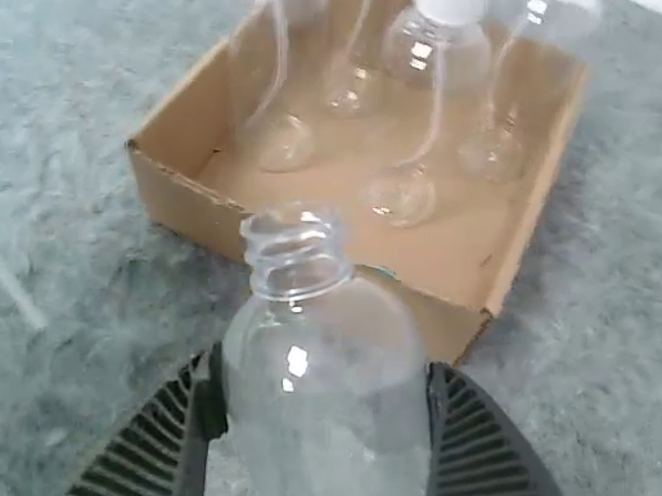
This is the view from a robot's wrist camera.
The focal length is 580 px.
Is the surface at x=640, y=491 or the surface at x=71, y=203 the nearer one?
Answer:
surface at x=640, y=491
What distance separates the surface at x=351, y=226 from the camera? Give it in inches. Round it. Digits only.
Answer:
11
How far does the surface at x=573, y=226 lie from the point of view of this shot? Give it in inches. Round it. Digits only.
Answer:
12
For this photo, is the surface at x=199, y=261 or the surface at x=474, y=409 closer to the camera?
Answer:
surface at x=474, y=409
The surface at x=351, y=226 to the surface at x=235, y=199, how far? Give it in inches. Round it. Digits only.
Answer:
2
